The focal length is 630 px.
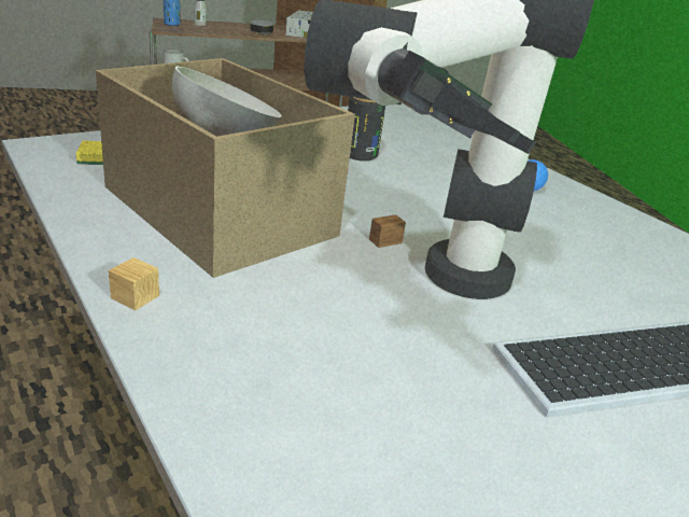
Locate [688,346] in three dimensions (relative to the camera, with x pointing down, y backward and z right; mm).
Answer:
(122, -916, 479)

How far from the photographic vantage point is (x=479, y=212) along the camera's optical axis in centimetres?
93.6

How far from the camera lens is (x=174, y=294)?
2.963ft

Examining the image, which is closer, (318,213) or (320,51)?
(320,51)

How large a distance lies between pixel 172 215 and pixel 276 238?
0.554 ft

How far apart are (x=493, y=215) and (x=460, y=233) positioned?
0.213 ft

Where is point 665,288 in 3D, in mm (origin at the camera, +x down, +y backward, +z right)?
(49, -1088, 532)

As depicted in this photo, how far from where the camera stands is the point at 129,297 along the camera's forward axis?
852 mm

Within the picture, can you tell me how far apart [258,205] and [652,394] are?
58.7 cm

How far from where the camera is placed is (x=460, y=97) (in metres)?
0.62

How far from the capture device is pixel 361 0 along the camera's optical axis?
2775 mm

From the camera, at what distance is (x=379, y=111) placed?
1389 millimetres

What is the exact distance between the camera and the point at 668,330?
94.4cm

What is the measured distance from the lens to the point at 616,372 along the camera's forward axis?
0.84 metres

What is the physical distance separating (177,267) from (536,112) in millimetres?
563

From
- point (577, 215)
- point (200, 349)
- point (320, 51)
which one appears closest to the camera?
point (320, 51)

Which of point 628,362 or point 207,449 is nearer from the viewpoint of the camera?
point 207,449
